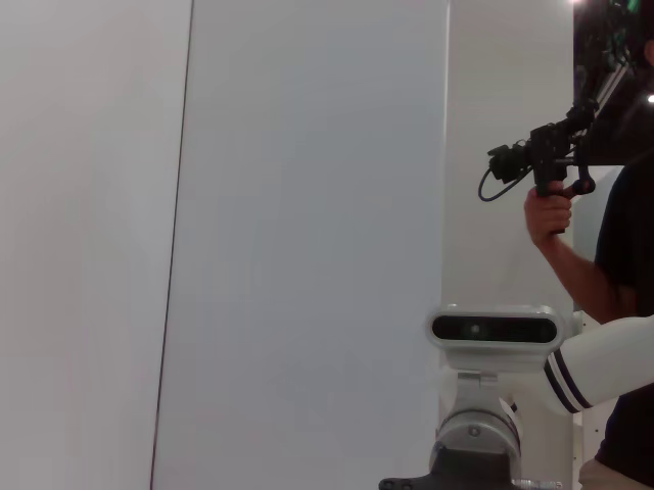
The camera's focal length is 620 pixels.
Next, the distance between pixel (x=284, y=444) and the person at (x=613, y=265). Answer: 0.603 meters
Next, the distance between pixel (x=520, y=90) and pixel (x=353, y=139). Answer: 1.186 meters
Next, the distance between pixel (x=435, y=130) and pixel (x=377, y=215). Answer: 0.144 meters
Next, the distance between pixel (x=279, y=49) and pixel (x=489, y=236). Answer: 1.108 meters
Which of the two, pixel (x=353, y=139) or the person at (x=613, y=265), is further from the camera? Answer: the person at (x=613, y=265)
